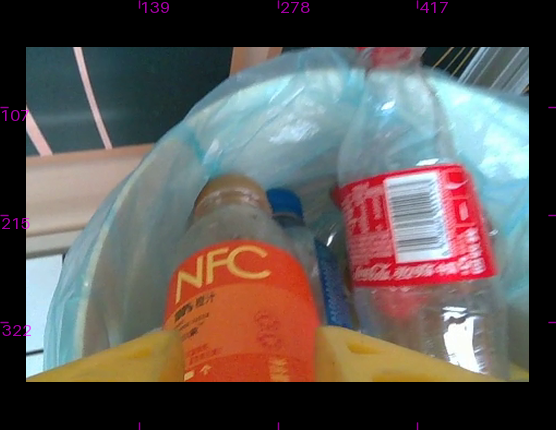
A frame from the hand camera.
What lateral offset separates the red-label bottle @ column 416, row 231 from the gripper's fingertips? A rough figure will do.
That's 0.07 m right.
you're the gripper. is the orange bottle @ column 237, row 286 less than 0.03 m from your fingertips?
No.
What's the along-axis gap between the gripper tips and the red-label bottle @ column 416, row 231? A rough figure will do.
Estimated 0.07 m.
